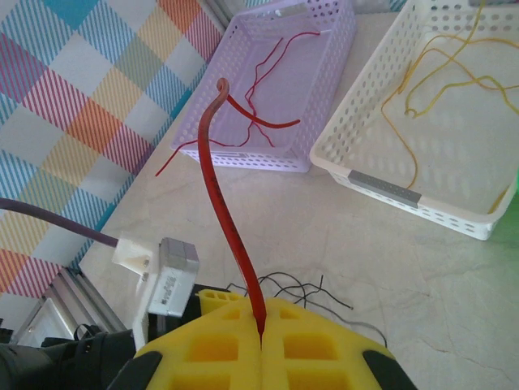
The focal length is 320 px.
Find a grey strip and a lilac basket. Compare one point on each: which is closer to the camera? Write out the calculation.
Grey strip: pixel (397, 192), depth ~ 32.2 cm
Lilac basket: pixel (298, 89), depth ~ 58.2 cm
Comparison: 32.2 < 58.2
Closer: grey strip
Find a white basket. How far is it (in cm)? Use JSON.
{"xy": [464, 142], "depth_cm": 38.8}
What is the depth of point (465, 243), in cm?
34.3
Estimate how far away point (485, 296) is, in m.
0.315
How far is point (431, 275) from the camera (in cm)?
34.6
